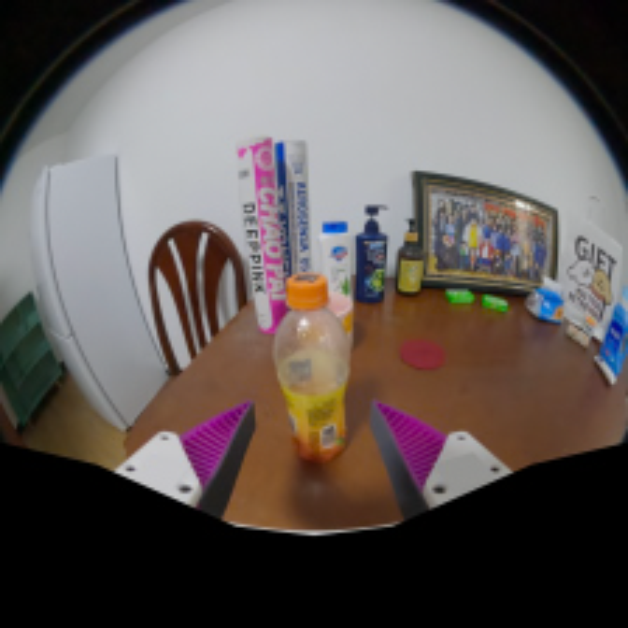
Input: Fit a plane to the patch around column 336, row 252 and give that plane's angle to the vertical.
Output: 1 degree
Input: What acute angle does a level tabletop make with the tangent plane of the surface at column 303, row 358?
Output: 74 degrees
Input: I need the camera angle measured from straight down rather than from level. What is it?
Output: 62 degrees
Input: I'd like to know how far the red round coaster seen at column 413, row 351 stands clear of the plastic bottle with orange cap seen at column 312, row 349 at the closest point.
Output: 20.5cm
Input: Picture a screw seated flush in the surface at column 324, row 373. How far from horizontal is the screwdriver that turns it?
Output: 5 degrees
